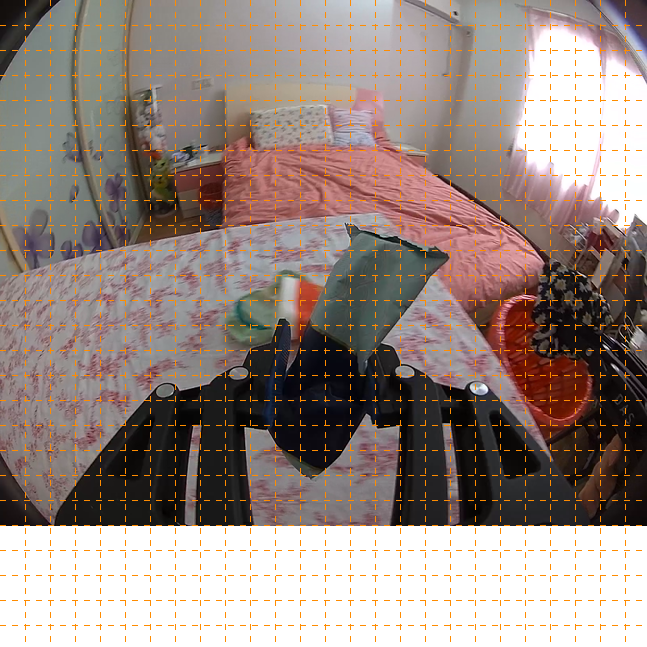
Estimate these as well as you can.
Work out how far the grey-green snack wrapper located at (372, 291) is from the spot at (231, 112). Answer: 7.2 feet
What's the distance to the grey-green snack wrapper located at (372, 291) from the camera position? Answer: 0.3 feet
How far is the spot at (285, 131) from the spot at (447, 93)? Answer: 7.0 feet
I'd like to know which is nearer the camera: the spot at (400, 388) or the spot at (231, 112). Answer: the spot at (400, 388)
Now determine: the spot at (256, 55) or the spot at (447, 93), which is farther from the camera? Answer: the spot at (447, 93)
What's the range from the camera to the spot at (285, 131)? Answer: 5.9 feet
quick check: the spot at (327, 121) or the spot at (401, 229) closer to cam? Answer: the spot at (401, 229)
